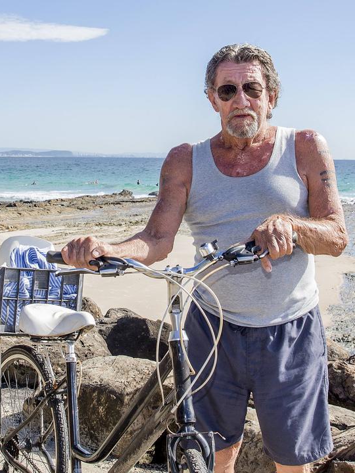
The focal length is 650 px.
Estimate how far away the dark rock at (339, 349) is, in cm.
542.2
